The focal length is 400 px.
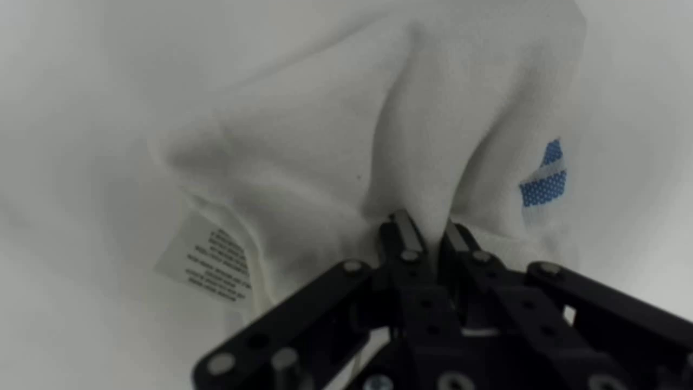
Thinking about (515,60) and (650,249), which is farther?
(650,249)

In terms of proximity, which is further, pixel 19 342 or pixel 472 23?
pixel 19 342

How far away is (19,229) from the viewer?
0.552 ft

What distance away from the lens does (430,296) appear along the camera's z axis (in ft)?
0.332

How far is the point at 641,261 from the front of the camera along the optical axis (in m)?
0.197

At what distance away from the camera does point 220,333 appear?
0.194 m

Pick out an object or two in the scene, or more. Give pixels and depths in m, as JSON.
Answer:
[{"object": "cloth", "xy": [303, 152], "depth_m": 0.153}]

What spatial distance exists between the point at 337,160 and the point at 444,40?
0.192 ft

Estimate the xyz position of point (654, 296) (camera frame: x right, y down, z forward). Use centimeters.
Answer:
(15.7, 5.1, 20.5)

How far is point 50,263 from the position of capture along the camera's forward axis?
175mm

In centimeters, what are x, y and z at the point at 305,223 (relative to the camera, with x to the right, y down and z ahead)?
(-1.7, 1.1, 15.8)

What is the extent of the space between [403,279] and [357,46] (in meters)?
0.085

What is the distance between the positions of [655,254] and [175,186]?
228 mm

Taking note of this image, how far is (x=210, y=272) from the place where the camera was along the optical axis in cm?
17.7

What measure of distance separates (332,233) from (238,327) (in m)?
0.075

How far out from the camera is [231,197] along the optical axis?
15.3 centimetres

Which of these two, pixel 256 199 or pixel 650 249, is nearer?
pixel 256 199

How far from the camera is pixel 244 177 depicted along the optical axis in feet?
0.499
